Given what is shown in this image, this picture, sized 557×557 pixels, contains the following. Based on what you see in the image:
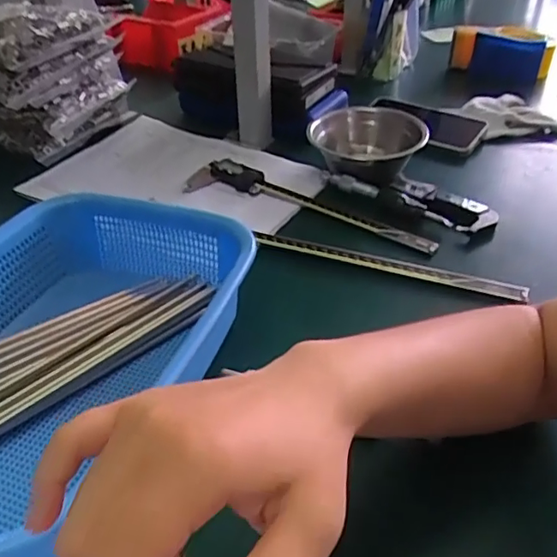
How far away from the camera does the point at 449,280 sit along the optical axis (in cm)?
47.9

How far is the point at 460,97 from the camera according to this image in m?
0.75

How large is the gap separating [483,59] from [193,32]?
1.359ft

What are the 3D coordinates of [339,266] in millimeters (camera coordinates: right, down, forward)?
(54, -10, 501)

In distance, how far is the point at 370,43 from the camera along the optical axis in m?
0.86

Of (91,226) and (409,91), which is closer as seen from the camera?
(91,226)

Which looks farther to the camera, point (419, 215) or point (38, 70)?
point (38, 70)

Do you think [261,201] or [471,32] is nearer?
[261,201]

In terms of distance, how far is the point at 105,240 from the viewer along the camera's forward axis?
1.604ft

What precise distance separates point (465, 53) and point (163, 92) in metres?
0.47

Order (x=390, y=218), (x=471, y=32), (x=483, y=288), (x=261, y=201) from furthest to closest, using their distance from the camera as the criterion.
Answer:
(x=471, y=32) → (x=261, y=201) → (x=390, y=218) → (x=483, y=288)

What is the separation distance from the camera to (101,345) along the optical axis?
1.377ft

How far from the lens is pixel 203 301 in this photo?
1.472 feet

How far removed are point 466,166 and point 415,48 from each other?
386 millimetres

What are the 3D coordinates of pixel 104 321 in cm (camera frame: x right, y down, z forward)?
(-13.2, 3.3, 42.9)

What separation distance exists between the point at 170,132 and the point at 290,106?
159 mm

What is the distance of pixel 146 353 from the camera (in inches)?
16.82

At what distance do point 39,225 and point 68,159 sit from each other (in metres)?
0.21

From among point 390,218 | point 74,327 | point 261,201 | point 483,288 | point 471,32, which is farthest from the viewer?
point 471,32

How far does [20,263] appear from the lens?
0.46 meters

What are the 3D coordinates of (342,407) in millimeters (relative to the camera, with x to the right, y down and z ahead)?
(25, 51, 224)

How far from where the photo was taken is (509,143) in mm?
665

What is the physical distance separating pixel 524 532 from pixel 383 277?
0.22 m
